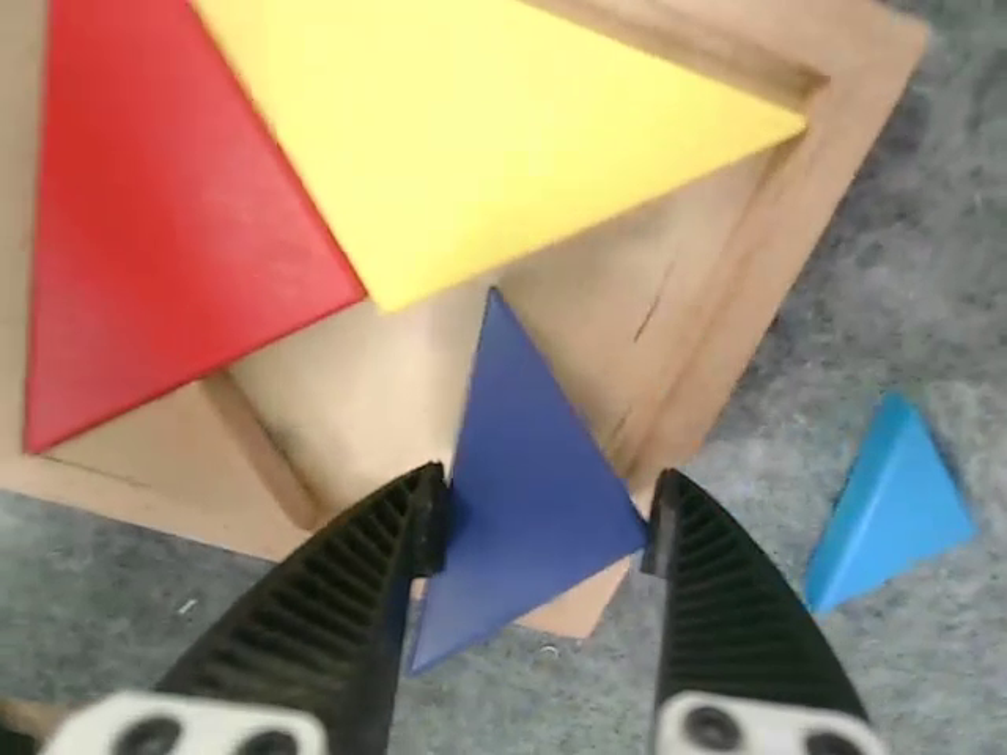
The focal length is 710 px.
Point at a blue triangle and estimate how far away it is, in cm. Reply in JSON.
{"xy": [546, 518], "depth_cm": 11.6}
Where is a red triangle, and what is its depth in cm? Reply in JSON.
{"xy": [186, 252], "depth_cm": 10.9}
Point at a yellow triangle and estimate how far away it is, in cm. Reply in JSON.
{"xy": [457, 134], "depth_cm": 10.2}
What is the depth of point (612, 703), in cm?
16.8
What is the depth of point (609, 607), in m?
0.155
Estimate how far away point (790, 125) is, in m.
0.100
